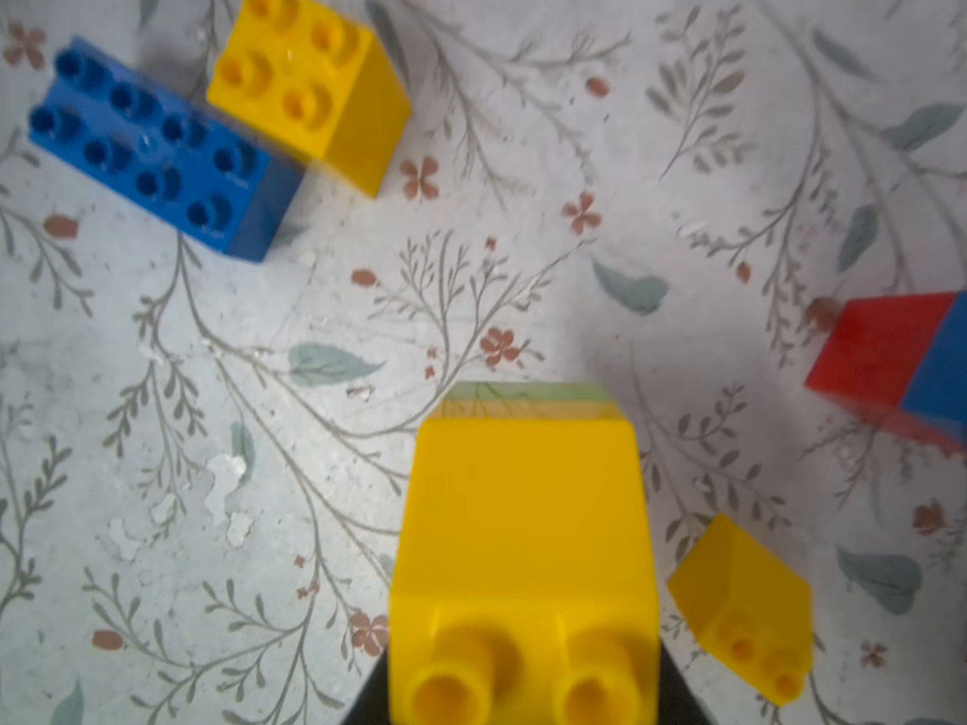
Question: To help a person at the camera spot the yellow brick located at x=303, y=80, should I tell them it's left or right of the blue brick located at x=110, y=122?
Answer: Right

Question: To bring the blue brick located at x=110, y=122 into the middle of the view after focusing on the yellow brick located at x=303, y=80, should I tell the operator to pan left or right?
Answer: Left

